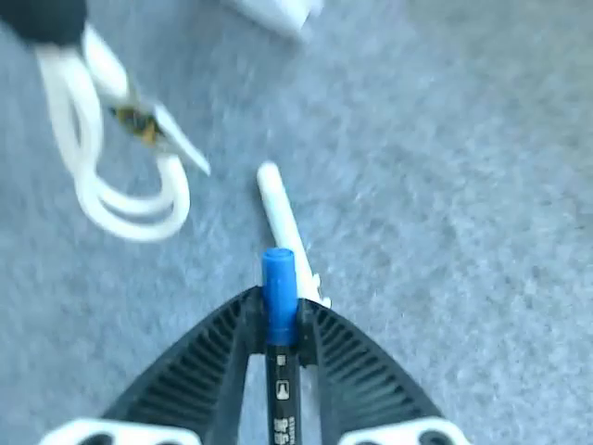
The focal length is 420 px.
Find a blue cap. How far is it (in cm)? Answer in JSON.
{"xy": [279, 279], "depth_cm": 12.1}
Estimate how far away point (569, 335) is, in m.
0.213
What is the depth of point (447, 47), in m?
0.247
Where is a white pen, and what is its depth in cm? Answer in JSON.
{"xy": [283, 223], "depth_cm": 20.6}
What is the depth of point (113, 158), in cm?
21.4
